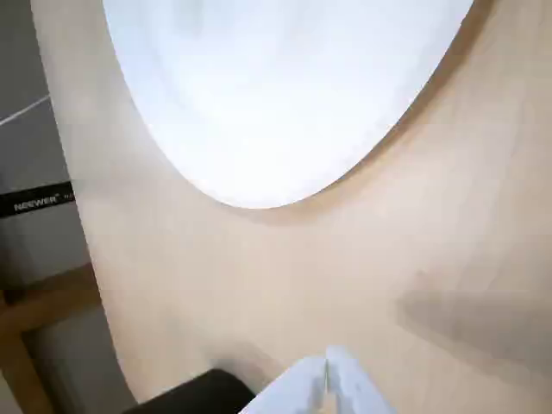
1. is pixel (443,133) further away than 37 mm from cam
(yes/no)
Yes
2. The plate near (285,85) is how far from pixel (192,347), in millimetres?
181 mm
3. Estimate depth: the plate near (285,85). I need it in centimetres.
9.3 cm
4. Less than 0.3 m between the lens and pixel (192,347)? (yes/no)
Yes
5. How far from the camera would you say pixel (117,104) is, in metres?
0.187 m
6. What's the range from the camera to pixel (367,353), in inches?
3.9 in
